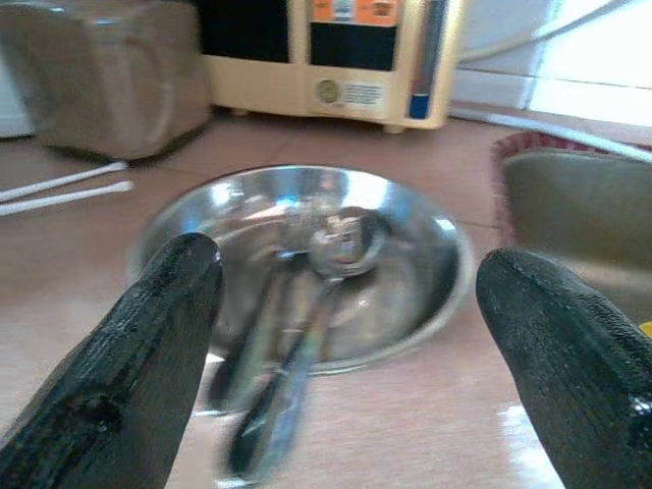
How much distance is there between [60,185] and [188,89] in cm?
12.5

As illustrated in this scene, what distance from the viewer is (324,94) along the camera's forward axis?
0.36 m

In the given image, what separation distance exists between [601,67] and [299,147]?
345 millimetres

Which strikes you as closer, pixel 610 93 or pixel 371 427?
pixel 371 427

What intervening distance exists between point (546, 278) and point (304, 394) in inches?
4.63

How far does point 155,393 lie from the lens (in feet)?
0.21

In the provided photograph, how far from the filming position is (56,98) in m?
0.30

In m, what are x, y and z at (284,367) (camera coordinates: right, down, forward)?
(-0.020, 0.053, 0.174)

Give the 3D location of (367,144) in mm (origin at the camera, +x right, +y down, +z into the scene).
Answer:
(33, -90, 377)

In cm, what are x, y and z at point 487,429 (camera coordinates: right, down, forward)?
(6.2, 7.4, 16.2)

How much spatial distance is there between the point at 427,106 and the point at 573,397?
0.32m

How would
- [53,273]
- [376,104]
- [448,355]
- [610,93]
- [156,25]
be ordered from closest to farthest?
1. [448,355]
2. [53,273]
3. [156,25]
4. [376,104]
5. [610,93]

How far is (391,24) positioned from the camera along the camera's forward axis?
0.32 metres

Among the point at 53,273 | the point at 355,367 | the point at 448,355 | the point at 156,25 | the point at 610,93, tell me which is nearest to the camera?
the point at 355,367

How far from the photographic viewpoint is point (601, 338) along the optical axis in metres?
0.06

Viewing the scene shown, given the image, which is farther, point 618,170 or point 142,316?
point 618,170

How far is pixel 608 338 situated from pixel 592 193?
1.415 feet

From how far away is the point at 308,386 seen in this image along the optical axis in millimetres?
175

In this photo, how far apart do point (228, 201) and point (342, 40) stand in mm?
175

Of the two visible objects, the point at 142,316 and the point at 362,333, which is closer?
the point at 142,316

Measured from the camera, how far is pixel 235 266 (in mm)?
230

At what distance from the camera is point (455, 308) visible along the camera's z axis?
0.17 metres

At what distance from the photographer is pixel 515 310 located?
85 mm
